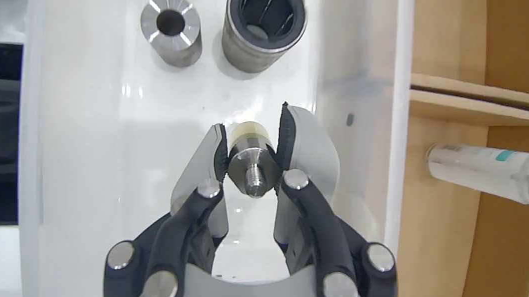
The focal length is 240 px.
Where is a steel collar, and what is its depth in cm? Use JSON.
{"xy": [170, 30], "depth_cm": 16.7}
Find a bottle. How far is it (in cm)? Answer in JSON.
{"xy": [490, 166], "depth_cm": 19.0}
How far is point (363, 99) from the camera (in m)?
0.168
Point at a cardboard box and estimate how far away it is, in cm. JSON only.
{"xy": [454, 246], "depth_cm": 27.2}
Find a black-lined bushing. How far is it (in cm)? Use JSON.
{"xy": [264, 22], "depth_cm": 19.1}
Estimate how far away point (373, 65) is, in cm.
15.8
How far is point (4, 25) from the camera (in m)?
0.362
